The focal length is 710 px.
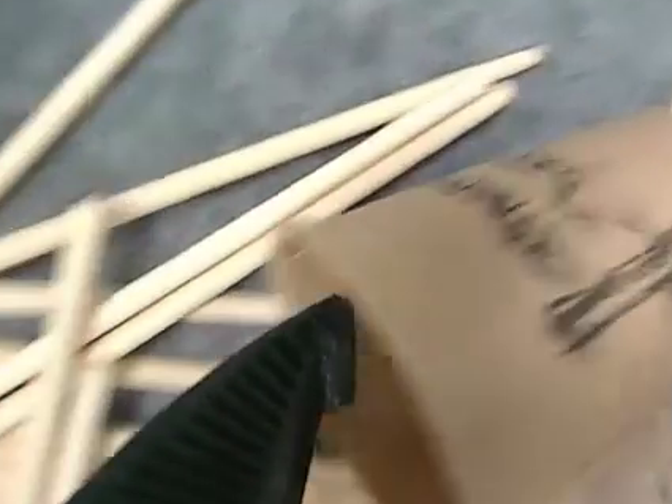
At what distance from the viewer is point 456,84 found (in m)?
0.163

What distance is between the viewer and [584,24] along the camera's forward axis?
0.553 feet

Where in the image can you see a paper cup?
(565, 285)

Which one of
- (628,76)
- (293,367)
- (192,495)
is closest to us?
(192,495)

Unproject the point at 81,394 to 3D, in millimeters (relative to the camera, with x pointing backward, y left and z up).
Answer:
(-156, 52, -29)

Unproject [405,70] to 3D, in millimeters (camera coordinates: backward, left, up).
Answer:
(-160, -16, 42)

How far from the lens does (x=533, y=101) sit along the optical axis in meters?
0.171

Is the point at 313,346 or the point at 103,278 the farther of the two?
the point at 103,278

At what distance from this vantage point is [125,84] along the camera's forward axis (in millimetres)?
146

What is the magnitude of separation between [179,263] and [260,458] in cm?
6.6

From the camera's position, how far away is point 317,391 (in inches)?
4.64

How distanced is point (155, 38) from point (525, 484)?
108 millimetres

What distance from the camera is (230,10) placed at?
0.147 metres

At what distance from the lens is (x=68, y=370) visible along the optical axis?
0.499 feet

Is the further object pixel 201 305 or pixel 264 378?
pixel 201 305

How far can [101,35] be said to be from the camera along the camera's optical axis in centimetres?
14.2

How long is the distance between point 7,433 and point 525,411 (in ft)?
0.344
